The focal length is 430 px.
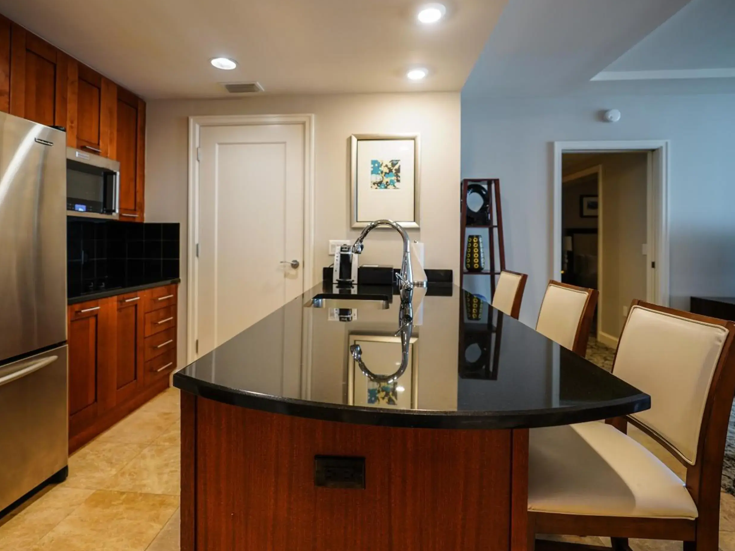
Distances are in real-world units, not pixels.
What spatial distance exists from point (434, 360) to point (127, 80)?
292 cm

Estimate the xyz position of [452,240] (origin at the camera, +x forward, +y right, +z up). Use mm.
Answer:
(3028, 594, 245)

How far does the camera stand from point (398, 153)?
3017 millimetres

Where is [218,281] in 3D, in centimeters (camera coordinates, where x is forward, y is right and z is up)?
(317, -112, -5)

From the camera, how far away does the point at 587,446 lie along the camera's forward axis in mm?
1074

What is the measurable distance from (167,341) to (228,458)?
8.59 ft

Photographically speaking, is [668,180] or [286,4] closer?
[286,4]

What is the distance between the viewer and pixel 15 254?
1581 millimetres

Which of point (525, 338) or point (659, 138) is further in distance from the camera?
point (659, 138)

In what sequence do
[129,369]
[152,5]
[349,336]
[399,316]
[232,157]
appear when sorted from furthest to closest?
[232,157] > [129,369] > [152,5] > [399,316] > [349,336]

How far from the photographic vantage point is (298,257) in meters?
3.10

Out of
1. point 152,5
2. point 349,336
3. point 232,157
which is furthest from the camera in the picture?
point 232,157

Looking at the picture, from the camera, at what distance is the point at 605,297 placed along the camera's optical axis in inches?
192

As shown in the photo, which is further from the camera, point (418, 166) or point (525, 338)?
point (418, 166)

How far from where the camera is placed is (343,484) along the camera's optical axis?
708 millimetres

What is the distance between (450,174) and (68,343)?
2.49 meters

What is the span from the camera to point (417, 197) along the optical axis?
301cm

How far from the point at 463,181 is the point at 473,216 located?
297mm

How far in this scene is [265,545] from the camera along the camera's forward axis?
0.75 m

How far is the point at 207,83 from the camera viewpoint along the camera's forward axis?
9.21ft

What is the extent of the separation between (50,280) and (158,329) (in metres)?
1.24

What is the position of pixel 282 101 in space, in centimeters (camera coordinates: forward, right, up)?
(307, -62, 126)

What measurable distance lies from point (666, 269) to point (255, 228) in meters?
3.32
